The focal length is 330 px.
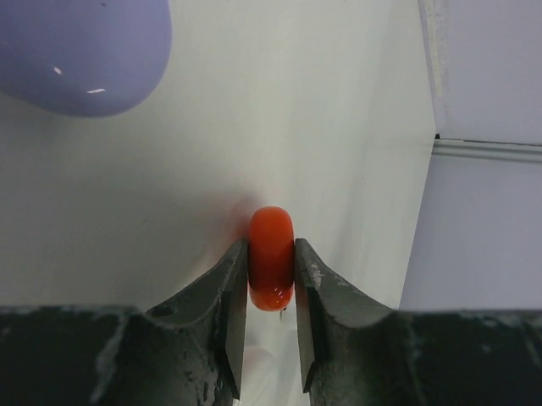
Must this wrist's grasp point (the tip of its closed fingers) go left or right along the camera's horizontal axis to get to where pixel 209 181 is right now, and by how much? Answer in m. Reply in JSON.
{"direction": "left", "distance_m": 0.026}

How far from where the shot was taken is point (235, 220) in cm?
16.1

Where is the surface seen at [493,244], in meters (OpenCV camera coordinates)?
(0.459, 0.090, 0.691)

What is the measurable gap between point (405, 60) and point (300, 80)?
0.877 feet

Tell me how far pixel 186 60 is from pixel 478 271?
763 millimetres

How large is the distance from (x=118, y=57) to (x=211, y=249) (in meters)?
0.090

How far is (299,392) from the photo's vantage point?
27.6cm

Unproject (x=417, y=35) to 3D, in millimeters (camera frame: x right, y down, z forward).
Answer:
(184, -218, 428)

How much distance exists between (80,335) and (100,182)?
3.08 inches

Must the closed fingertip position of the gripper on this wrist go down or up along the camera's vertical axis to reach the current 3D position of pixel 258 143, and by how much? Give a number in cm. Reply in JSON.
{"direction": "up", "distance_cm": 4.9}

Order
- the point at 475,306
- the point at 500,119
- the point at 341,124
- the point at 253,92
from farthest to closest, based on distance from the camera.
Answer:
the point at 475,306
the point at 500,119
the point at 341,124
the point at 253,92

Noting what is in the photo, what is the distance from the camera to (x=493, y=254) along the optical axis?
68.7 cm

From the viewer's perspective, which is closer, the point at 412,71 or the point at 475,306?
the point at 412,71

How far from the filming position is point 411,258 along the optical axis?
2.496ft

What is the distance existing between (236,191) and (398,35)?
30.1 centimetres

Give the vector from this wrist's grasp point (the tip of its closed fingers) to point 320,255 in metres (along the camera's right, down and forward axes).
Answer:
(0.038, 0.023, 0.115)

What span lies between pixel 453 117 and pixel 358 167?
48.0cm

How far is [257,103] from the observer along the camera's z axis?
0.529 ft

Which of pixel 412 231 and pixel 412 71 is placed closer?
pixel 412 71

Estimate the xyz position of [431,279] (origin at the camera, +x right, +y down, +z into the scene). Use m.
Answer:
(0.346, 0.173, 0.733)

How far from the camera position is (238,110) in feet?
0.490

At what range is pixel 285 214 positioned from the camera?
15.1 cm

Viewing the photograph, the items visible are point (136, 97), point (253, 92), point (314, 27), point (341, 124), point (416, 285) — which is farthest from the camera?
point (416, 285)

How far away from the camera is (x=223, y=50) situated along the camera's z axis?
136 millimetres

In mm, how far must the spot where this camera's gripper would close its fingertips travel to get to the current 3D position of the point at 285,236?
11

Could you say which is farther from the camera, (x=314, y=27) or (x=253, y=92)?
(x=314, y=27)

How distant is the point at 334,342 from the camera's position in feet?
0.204
